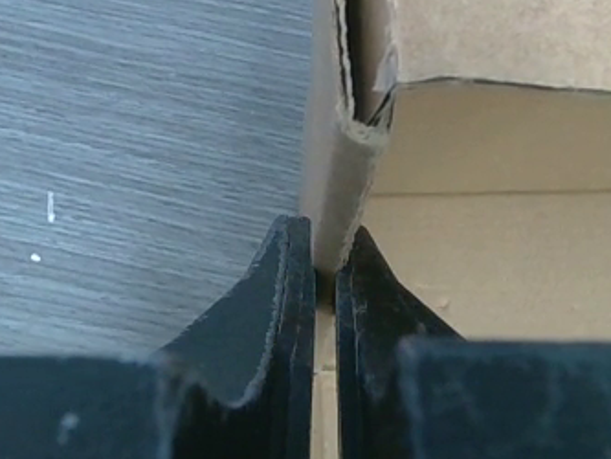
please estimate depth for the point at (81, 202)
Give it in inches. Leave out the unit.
9.8
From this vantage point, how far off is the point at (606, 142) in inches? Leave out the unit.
8.7
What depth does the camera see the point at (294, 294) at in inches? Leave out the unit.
4.2
